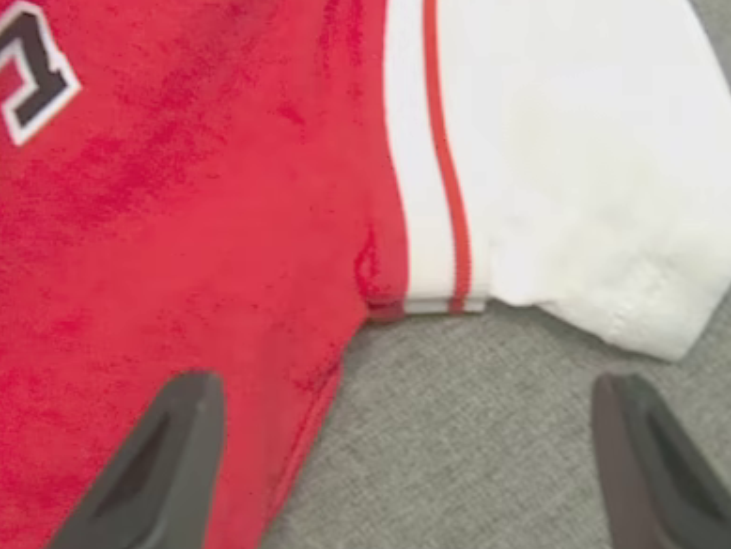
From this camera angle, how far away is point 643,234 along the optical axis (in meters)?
0.19

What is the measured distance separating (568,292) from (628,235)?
1.7 centimetres

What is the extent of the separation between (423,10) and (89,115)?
8.8 cm

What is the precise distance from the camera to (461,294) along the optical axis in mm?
189

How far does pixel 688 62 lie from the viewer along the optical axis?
8.51 inches

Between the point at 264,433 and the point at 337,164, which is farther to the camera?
the point at 337,164

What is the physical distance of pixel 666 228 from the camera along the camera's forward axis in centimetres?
18.8

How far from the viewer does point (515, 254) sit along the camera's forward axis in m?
0.19

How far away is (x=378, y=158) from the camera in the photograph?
0.20 meters

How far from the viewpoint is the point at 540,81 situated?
0.706 feet

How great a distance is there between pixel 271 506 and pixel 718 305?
0.11m

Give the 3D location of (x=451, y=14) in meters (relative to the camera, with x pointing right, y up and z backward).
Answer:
(0.022, 0.064, -0.229)

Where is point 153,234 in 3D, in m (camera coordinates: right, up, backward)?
(-0.042, 0.008, -0.183)

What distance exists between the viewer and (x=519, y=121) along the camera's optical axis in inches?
8.28

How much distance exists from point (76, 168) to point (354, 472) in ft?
0.27

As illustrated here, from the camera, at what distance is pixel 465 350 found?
7.52 inches

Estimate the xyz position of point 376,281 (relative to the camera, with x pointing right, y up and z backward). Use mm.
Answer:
(3, -1, -184)

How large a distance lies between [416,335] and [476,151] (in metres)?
0.04
